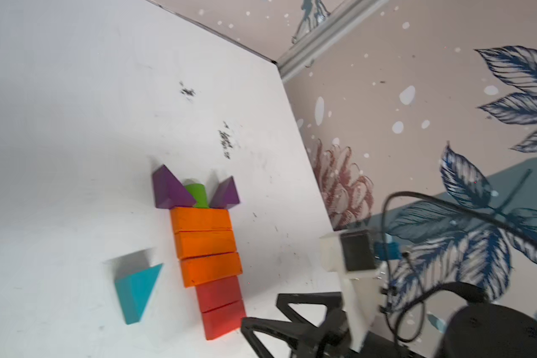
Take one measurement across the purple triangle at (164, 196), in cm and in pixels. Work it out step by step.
True size ≈ 3.9 cm
Edge pixels: (155, 205), (180, 182)
Size in the image = √((180 - 155)² + (205 - 182)²) = 34 px
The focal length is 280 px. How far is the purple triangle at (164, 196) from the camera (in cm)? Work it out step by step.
Distance from the camera = focal length × true size / size in the image = 280 × 3.9 / 34 = 32.1 cm
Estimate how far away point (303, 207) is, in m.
0.607
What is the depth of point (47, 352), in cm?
22.5
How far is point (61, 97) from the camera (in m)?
0.295
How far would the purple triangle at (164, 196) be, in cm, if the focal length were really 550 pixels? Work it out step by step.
Distance from the camera = focal length × true size / size in the image = 550 × 3.9 / 34 = 63.1 cm
